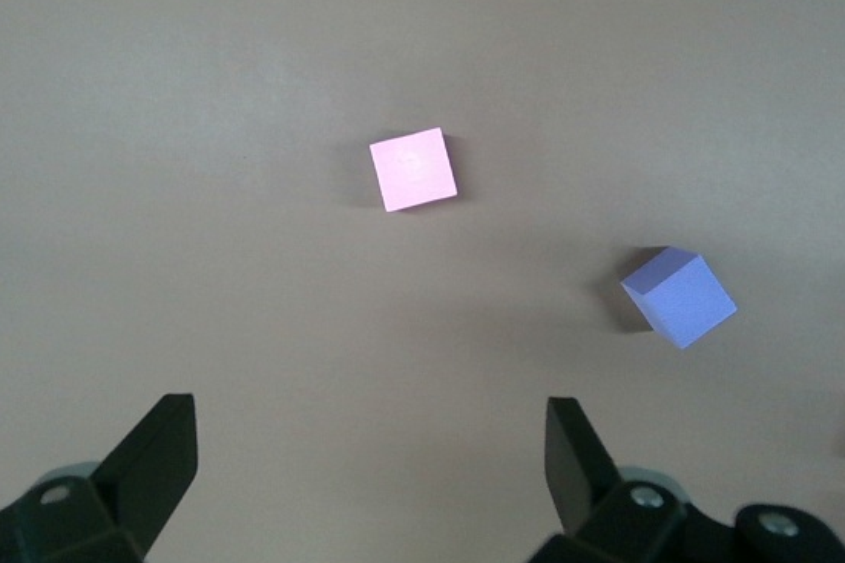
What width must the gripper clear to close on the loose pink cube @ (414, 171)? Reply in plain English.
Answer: 6.3 cm, roughly.
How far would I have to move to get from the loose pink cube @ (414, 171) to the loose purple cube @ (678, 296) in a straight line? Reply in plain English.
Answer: Roughly 25.5 cm.
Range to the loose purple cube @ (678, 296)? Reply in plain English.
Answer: Maybe 51.7 cm.
